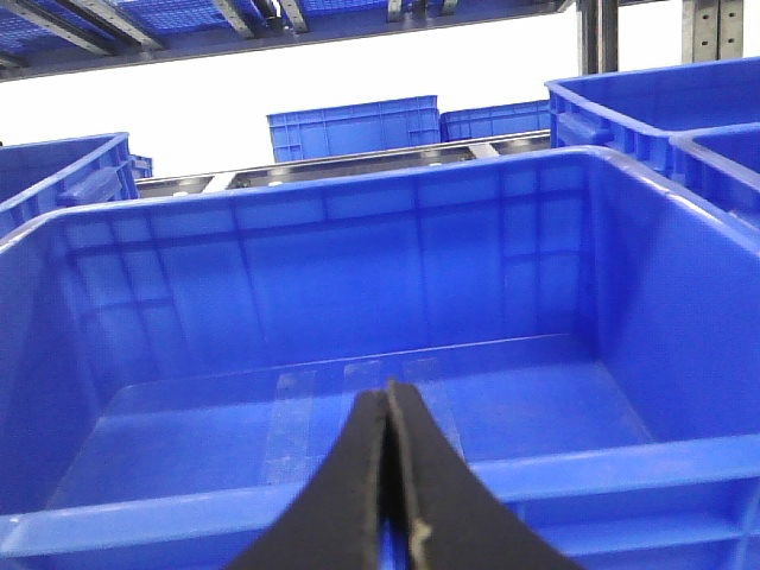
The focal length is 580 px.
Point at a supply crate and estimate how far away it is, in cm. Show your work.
Pixel: (384, 125)
Endpoints: (272, 138), (438, 118)
Size in pixels = √((438 - 272)² + (138 - 118)²) = 167 px
Physical size ≈ 39.3 cm
Depth = focal length × physical size / size in pixels = 580 × 39.3 / 167 = 136.5 cm
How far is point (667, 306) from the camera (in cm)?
34.1
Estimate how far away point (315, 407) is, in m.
0.44
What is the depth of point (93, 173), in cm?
61.2
